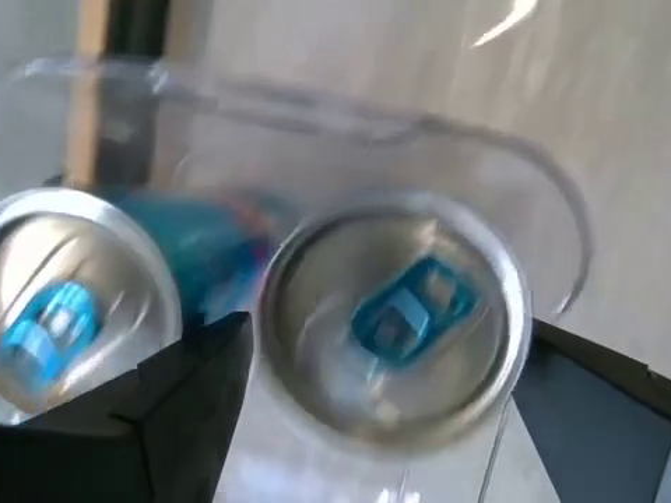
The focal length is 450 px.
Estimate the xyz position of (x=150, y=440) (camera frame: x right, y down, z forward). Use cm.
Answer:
(-2.5, 2.6, 6.1)

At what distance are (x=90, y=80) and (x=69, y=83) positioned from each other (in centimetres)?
1.1

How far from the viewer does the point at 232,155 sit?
0.712ft

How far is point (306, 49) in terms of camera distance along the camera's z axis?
0.677 feet

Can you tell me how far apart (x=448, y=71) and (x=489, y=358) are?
148 millimetres

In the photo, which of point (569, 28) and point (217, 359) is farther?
point (569, 28)

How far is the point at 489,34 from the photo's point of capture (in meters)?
0.20

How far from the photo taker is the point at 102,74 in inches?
8.42

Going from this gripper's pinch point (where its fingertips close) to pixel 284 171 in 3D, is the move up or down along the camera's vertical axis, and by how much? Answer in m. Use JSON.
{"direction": "up", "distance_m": 0.058}

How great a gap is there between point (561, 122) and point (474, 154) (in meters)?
0.04

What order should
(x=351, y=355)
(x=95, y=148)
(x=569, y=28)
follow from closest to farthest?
(x=351, y=355) → (x=569, y=28) → (x=95, y=148)

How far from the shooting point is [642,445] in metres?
0.06

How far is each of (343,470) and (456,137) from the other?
0.582 ft

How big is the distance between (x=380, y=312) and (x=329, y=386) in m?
0.02

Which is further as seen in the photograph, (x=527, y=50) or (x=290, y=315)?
(x=527, y=50)

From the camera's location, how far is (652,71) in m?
0.19

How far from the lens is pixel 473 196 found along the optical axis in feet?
0.69

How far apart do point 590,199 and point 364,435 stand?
0.17 m

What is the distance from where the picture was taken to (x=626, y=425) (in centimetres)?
6.6

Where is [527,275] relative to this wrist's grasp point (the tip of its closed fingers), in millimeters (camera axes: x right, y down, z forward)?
(79, -9, 103)

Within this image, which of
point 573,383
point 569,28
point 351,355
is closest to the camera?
point 573,383

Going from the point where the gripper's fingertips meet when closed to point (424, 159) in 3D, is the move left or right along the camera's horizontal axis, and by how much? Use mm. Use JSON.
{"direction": "right", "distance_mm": 29}

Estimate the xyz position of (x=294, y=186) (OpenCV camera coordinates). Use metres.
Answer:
(-0.020, -0.031, 0.216)

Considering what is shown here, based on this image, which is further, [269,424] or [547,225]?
[269,424]

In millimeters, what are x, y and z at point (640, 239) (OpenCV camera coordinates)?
(140, -5, 204)

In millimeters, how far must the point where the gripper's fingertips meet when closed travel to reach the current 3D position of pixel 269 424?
153

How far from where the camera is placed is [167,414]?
0.214 feet
